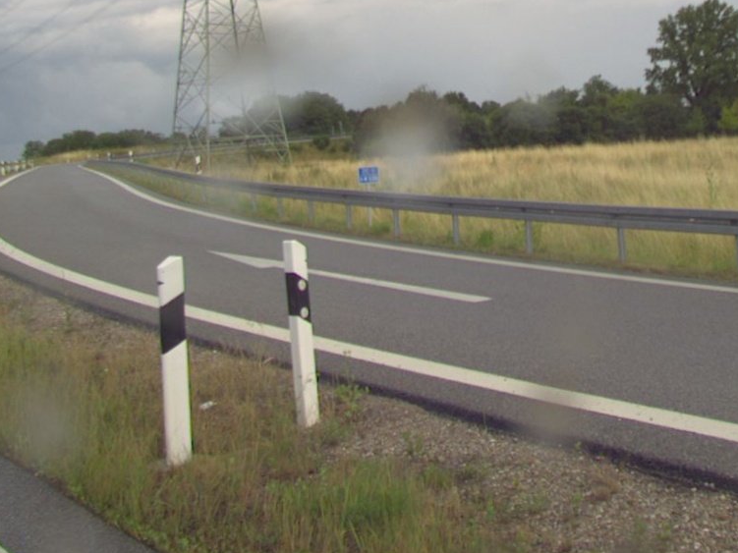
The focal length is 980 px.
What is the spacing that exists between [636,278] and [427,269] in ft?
9.17

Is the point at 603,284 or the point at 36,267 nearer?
the point at 603,284

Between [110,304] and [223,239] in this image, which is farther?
[223,239]

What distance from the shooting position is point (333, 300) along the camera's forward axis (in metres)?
10.6

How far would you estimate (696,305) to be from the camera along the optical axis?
9.34 metres

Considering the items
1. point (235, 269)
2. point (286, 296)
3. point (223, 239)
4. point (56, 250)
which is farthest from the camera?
point (223, 239)

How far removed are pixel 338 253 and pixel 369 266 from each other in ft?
7.72

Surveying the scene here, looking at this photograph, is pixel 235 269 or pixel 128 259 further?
pixel 128 259

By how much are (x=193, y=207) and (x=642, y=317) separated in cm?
2279

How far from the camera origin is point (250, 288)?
1185 centimetres

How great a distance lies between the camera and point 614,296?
10.4 meters

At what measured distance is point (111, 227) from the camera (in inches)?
918

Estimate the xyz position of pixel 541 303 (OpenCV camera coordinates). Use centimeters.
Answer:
(178, 27, 1001)

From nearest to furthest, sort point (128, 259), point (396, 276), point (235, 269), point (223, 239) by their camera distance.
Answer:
point (396, 276) < point (235, 269) < point (128, 259) < point (223, 239)

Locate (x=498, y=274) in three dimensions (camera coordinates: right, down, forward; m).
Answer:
(1.69, -0.02, 12.64)

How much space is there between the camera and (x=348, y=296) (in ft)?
36.0

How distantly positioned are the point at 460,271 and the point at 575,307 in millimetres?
3452

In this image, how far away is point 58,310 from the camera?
1072 centimetres

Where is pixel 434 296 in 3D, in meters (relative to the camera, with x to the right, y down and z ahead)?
(0.74, 0.20, 10.71)

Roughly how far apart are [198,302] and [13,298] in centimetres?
268

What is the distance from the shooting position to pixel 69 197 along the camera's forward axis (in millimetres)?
37138

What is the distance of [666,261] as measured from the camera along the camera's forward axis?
45.5 ft

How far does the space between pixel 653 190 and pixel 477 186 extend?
36.7 ft
